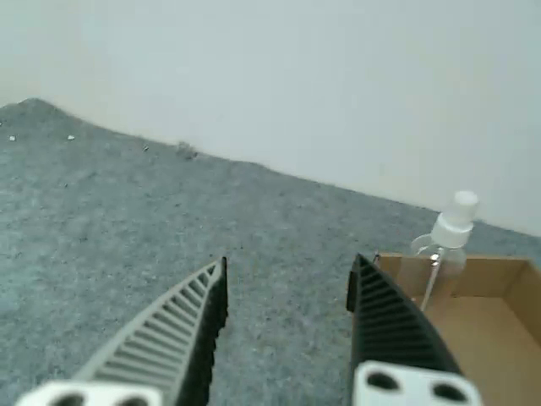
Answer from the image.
Tell me the distance from the viewpoint to pixel column 306, row 27. Use a full sentence. Answer: The photo places pixel column 306, row 27 at a depth of 19.5 in.
How far would I have to move to get from pixel column 539, row 144 to pixel column 306, row 27 in a straight line? Use a full sentence. Answer: The distance of pixel column 539, row 144 from pixel column 306, row 27 is about 13.3 in.
For pixel column 113, row 349 and pixel column 231, row 28, which is farther from the camera? Use a full sentence. Answer: Between pixel column 113, row 349 and pixel column 231, row 28, the object deeper in the scene is pixel column 231, row 28.
